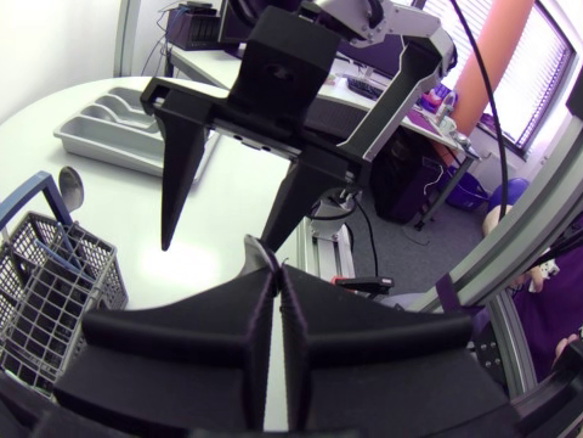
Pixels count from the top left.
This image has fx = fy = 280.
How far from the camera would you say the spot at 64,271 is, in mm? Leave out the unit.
219

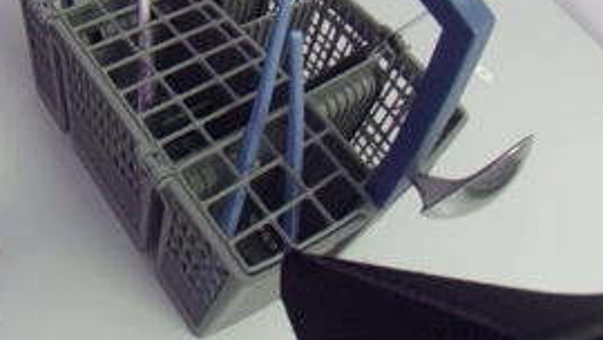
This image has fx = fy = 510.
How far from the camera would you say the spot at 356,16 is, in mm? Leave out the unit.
267

